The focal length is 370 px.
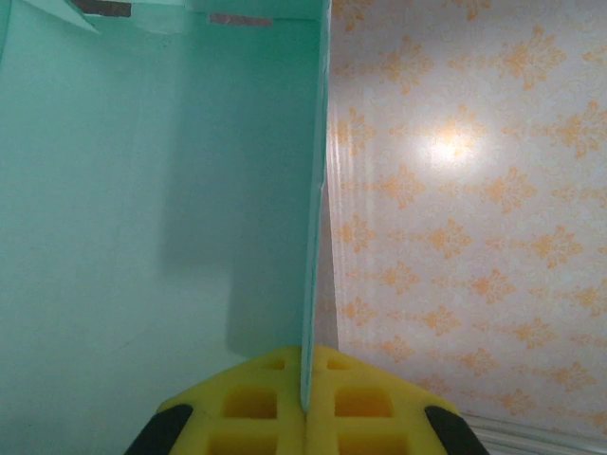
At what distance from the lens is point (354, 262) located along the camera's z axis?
54.7cm

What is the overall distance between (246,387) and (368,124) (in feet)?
1.358

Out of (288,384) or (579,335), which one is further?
(579,335)

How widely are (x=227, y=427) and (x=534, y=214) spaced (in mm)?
480

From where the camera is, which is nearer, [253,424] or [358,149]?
[253,424]

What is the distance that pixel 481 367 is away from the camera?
0.573 m

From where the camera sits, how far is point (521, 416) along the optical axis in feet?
1.951

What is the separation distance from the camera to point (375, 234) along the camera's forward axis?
516mm

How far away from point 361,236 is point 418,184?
0.109m

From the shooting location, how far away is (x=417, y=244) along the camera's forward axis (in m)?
0.505

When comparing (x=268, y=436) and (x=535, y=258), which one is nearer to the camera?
(x=268, y=436)

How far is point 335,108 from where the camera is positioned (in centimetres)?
44.9

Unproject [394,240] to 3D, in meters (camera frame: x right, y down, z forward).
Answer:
(0.120, 0.022, 0.512)

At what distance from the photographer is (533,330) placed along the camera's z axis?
0.515 meters

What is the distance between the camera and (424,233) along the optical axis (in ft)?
1.624

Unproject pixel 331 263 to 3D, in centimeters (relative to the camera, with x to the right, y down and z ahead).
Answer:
(3.6, 5.9, 55.1)

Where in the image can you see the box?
[141, 190]

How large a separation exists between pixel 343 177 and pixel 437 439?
445mm
